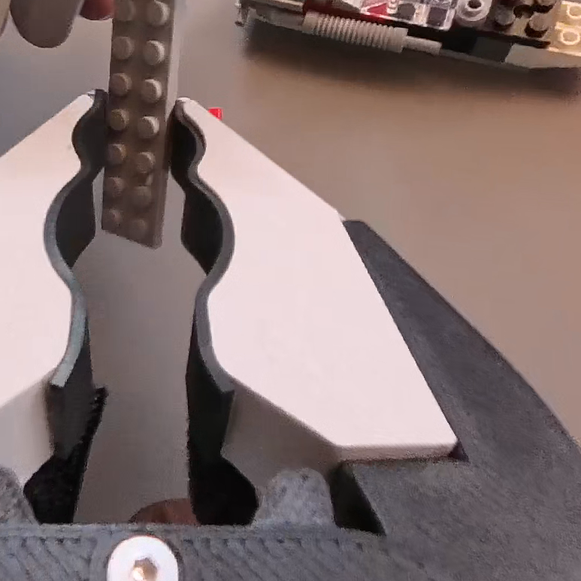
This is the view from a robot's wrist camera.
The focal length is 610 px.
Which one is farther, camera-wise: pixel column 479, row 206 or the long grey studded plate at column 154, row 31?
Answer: Pixel column 479, row 206.
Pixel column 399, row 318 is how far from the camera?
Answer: 8.8 cm.
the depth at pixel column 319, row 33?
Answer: 17.5 cm.
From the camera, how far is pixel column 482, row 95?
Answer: 18.1 cm.
